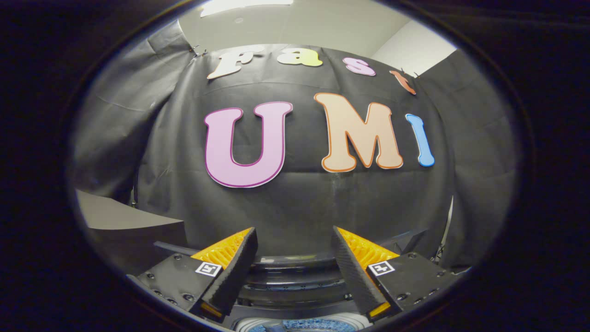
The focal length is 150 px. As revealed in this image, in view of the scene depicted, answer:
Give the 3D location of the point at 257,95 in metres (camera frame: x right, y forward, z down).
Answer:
(-0.143, 0.470, -0.319)

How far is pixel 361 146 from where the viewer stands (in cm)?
44.3

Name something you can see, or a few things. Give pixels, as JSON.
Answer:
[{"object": "washing machine", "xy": [295, 276]}, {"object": "grey slanted board", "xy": [124, 216]}, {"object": "pale ceiling", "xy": [322, 27]}]

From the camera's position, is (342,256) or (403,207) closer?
(342,256)

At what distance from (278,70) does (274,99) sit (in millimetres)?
220

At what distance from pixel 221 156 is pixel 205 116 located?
20.6cm

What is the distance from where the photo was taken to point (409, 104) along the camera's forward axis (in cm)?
54.2

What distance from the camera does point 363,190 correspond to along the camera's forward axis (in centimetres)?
42.4

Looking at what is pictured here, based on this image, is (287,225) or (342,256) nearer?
(342,256)

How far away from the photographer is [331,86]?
1.651 ft

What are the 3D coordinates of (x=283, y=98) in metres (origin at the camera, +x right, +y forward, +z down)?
(-0.048, 0.471, -0.295)

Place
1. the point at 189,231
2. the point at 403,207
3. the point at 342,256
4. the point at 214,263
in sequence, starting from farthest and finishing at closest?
the point at 403,207
the point at 189,231
the point at 342,256
the point at 214,263

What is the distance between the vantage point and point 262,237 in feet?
1.24

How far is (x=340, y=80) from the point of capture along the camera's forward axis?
1.700 ft

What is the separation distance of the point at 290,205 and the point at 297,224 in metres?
0.06

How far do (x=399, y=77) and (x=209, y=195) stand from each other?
48.29 inches

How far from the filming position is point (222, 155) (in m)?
0.42

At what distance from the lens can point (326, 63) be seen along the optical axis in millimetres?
547
